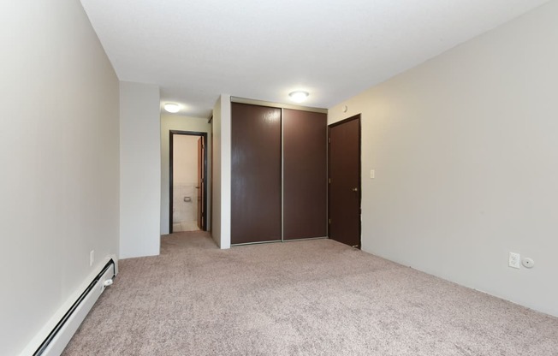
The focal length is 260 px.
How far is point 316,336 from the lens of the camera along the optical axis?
1709 millimetres

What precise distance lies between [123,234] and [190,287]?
1.59m

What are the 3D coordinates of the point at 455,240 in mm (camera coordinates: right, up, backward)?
(1824, -640, -2658)

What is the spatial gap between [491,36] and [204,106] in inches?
161

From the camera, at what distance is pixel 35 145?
1340mm

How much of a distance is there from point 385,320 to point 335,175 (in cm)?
292

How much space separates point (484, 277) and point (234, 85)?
3645mm

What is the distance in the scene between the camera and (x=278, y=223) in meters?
4.49

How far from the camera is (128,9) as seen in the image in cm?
208

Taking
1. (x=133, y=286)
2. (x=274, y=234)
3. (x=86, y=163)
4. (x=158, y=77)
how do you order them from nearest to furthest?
(x=86, y=163)
(x=133, y=286)
(x=158, y=77)
(x=274, y=234)

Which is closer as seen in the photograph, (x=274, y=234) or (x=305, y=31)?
(x=305, y=31)

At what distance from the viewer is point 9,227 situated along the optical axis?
3.72ft

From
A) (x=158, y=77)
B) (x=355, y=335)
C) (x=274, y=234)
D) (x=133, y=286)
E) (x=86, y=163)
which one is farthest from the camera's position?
(x=274, y=234)

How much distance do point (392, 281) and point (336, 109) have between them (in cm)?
301

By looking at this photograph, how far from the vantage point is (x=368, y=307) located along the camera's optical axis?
2.12m

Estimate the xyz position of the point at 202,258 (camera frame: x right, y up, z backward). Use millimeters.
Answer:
(-1055, -1102, -3547)

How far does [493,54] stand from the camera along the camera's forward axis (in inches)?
93.0

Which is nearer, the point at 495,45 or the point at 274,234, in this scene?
the point at 495,45

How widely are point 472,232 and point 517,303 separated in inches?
25.1

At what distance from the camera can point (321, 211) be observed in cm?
480

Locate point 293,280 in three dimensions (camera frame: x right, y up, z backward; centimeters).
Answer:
(16, -109, -273)

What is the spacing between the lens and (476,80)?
249 centimetres

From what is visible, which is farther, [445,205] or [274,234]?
[274,234]
